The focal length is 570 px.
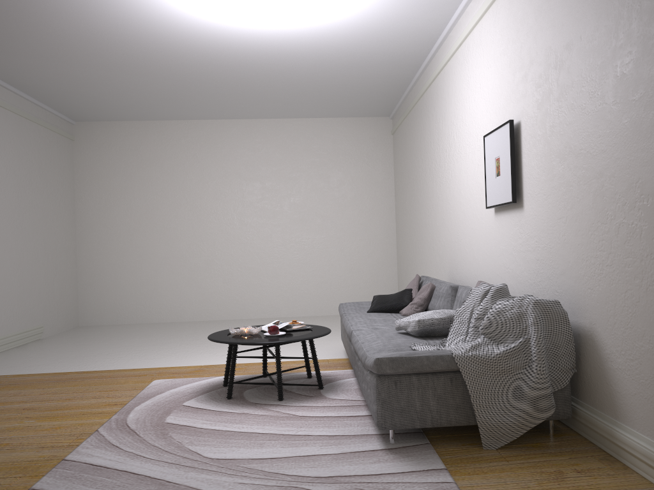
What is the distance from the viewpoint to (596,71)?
113 inches

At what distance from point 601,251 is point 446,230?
3117mm

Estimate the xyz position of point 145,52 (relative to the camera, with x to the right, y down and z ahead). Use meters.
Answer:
(-2.15, -2.03, 5.95)

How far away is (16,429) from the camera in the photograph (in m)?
3.56

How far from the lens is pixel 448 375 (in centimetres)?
302

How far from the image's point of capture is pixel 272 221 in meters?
9.13

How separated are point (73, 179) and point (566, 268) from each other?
7.96 metres

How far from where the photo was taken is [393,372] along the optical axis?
2945 mm

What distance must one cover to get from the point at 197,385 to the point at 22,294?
3.91 meters

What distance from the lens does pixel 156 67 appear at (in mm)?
6428

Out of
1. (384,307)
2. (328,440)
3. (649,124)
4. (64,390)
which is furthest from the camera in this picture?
(384,307)

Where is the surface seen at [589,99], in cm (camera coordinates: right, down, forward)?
(124, -76, 294)

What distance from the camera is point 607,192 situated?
279 cm

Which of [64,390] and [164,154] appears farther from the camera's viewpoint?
[164,154]

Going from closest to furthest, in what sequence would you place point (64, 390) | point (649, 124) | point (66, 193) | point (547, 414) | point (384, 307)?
point (649, 124), point (547, 414), point (64, 390), point (384, 307), point (66, 193)

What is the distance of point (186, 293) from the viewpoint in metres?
9.01

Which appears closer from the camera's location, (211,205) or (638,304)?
(638,304)

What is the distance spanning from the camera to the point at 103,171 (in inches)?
351

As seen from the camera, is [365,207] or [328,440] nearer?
[328,440]

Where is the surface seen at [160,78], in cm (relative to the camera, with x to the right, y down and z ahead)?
(-229, -202, 686)

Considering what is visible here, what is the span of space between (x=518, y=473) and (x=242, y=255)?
698cm

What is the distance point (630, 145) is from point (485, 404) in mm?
1458

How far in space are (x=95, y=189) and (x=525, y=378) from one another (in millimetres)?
7881
